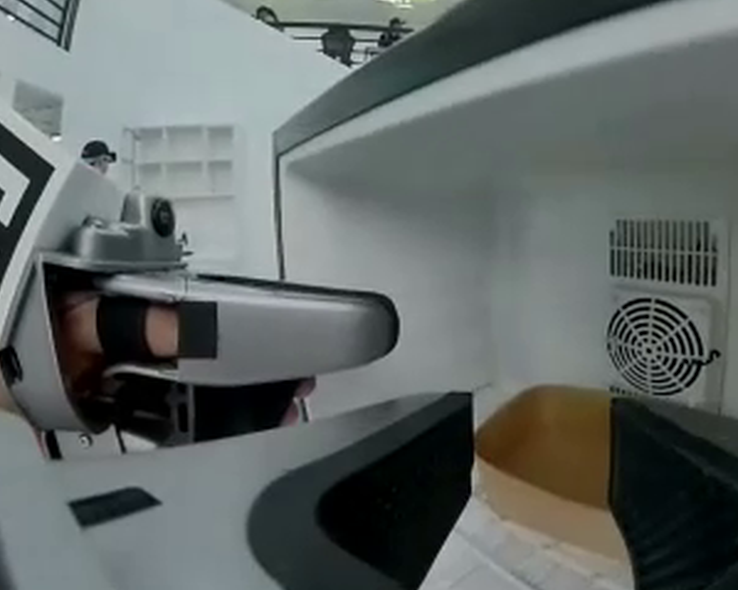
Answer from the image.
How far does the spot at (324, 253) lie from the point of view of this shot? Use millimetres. About 294 mm
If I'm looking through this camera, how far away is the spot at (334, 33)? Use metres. About 4.687 m
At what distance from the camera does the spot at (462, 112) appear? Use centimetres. About 9.8 cm
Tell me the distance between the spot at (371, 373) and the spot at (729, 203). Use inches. About 11.9 in
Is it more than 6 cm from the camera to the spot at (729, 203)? Yes
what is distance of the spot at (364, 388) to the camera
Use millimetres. About 326 mm
